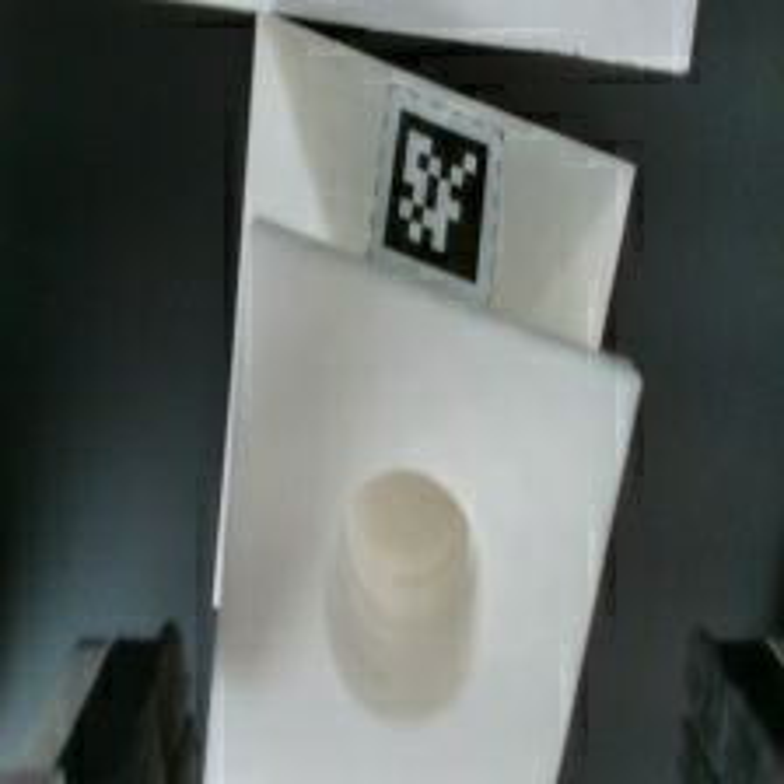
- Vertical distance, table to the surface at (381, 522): 0.039 meters.
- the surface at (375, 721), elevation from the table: 0.064 meters.
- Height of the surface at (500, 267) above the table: 0.020 meters.
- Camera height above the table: 0.140 meters.
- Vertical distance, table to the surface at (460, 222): 0.022 meters.
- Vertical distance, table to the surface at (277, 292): 0.064 meters.
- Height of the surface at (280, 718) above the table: 0.065 meters.
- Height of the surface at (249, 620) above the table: 0.065 meters.
